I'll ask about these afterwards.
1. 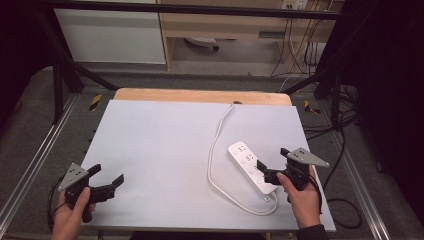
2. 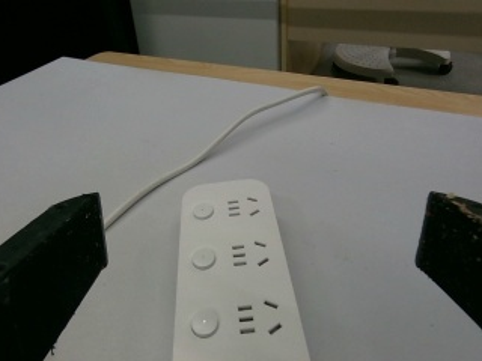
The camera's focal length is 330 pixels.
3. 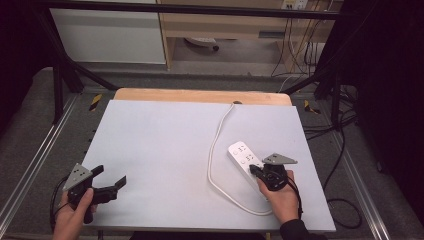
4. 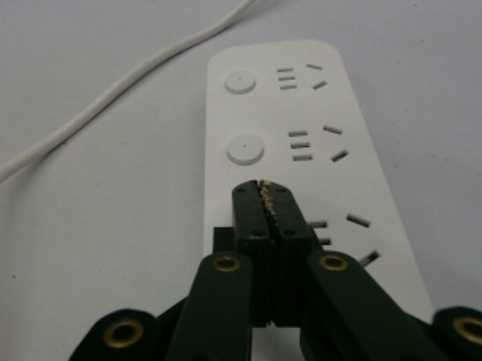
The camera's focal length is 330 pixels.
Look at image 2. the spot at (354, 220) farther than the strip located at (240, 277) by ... 68 mm.
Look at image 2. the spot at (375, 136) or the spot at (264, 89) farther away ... The spot at (264, 89).
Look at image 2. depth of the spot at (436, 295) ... 208 mm.
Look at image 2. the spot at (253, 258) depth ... 201 mm.
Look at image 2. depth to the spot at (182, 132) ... 378 mm.
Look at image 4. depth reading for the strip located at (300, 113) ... 142 mm.
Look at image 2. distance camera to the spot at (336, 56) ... 2028 mm.
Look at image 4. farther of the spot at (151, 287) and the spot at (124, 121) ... The spot at (124, 121).
